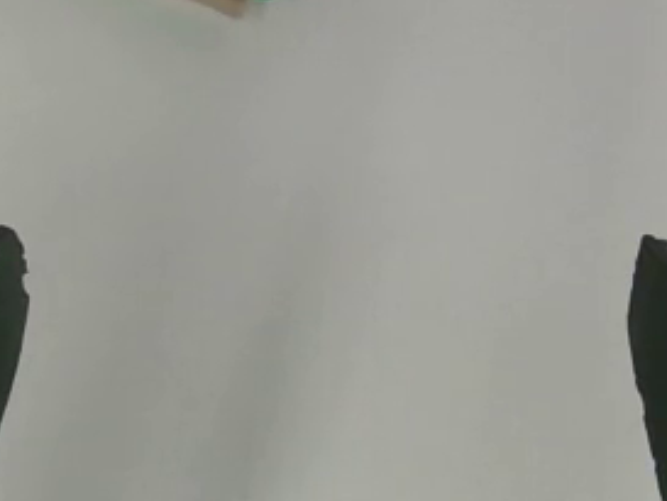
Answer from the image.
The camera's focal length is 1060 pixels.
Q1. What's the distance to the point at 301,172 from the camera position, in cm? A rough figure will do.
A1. 46

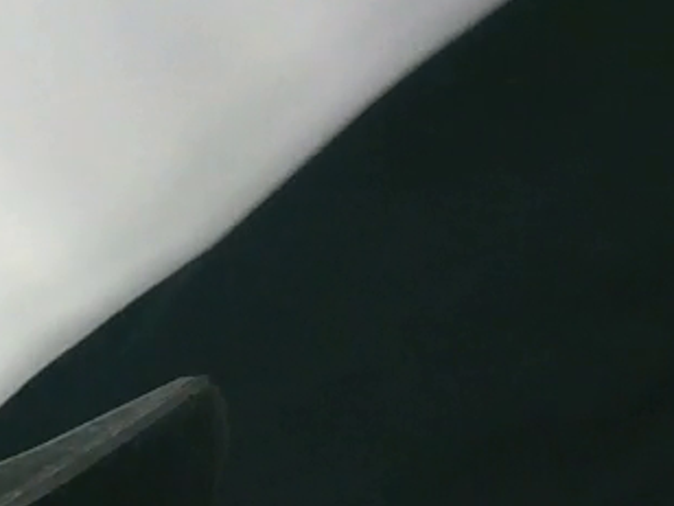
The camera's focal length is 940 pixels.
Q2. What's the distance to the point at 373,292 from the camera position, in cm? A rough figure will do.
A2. 23

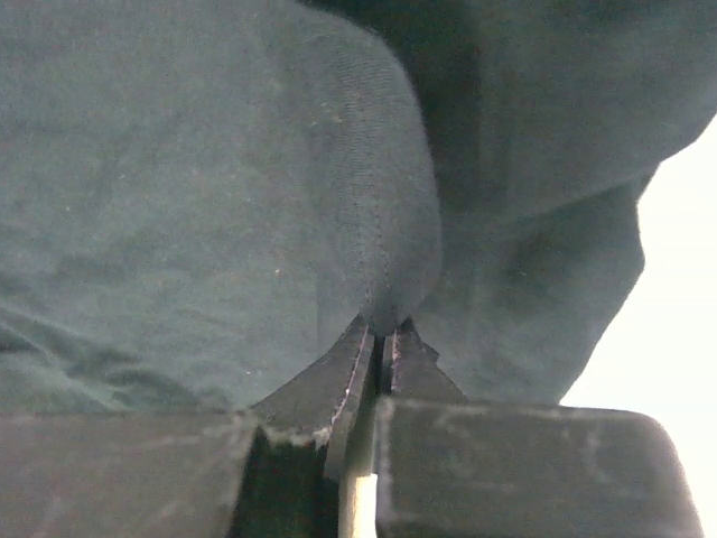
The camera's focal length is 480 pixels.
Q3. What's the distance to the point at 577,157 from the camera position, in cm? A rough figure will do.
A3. 12

